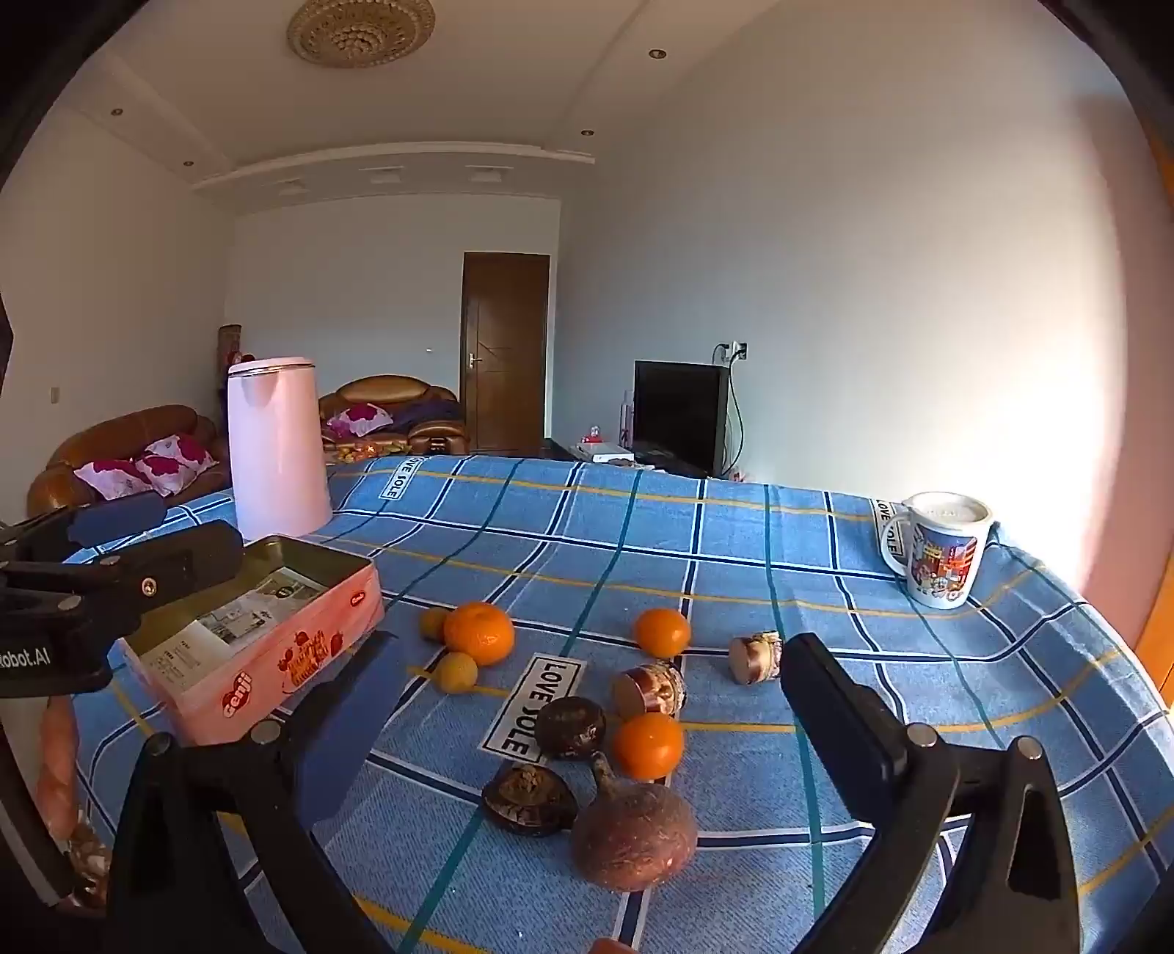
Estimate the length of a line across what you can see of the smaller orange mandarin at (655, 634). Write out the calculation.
Actual size ≈ 4.0 cm
Edges: (632, 634), (690, 634)
Apparent size = 690 − 632 = 58 px
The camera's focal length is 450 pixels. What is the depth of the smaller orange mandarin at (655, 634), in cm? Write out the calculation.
Distance from the camera = focal length × actual size / apparent size = 450 × 4.0 / 58 = 31.0 cm
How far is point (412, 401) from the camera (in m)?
3.60
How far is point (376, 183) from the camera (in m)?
3.04
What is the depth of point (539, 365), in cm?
452.6
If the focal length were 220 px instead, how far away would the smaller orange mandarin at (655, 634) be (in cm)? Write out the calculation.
Distance from the camera = focal length × actual size / apparent size = 220 × 4.0 / 58 = 15.2 cm
